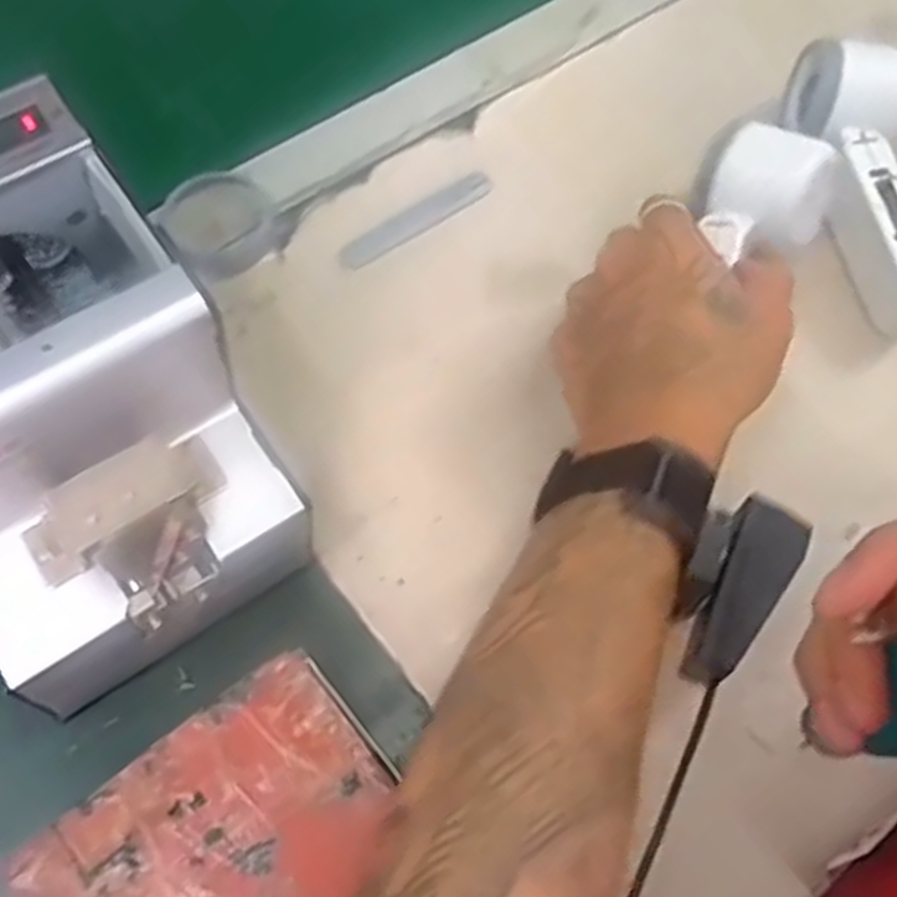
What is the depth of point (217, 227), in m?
0.493
